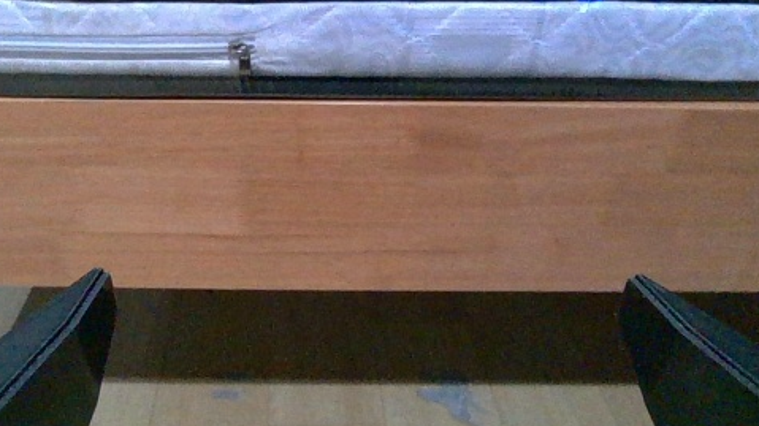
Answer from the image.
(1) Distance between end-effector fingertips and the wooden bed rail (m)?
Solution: 0.322 m
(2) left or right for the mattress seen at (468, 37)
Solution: Right
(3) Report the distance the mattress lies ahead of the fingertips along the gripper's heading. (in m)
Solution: 0.280 m
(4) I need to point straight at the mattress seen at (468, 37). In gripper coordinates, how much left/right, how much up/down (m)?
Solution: Right: 0.086 m; down: 0.051 m
